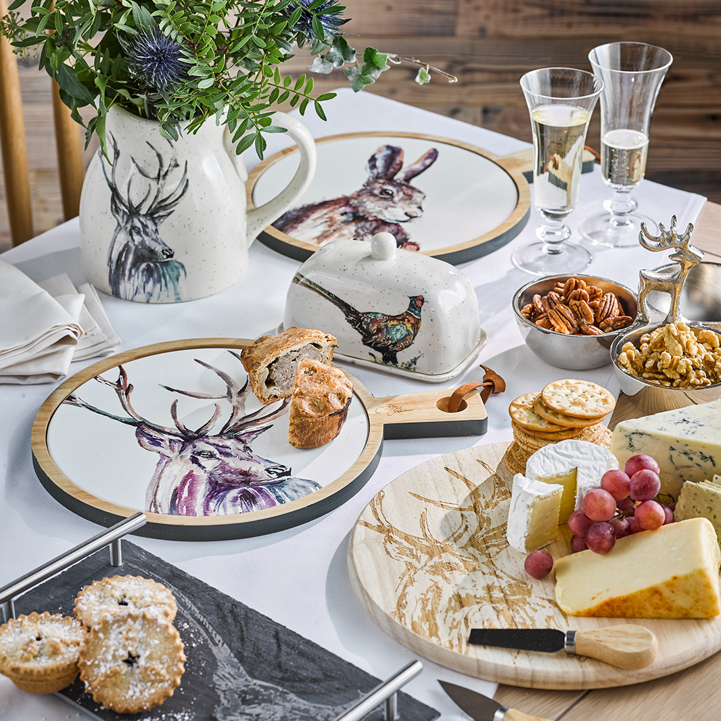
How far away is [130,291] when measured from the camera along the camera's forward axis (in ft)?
4.52

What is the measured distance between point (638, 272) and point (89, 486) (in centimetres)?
83

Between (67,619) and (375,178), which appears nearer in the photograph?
(67,619)

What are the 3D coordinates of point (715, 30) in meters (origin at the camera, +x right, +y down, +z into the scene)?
(1.20, -1.12, 3.26)

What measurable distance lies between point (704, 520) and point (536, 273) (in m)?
0.65

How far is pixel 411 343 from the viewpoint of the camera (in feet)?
3.99

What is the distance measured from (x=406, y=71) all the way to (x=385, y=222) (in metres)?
1.99

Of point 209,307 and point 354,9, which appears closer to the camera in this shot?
point 209,307

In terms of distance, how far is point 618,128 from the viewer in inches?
57.4

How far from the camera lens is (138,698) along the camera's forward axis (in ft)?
2.59

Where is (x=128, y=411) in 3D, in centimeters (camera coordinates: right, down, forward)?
(-27, 6, 116)

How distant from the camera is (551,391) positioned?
1067 millimetres

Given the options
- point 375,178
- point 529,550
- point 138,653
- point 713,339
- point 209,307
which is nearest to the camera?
point 138,653

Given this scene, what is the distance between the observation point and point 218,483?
1.04 meters

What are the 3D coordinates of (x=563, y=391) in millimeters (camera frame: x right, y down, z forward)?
(224, 35, 1070)

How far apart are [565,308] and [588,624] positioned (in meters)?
0.49

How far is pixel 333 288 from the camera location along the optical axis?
123 centimetres

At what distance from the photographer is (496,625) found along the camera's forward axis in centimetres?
88

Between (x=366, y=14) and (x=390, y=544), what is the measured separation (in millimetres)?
2643

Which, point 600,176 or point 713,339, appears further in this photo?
point 600,176

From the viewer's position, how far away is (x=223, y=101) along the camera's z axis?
3.81 feet

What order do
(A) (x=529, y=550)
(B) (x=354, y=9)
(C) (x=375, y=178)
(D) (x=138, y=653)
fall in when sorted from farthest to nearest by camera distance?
(B) (x=354, y=9)
(C) (x=375, y=178)
(A) (x=529, y=550)
(D) (x=138, y=653)
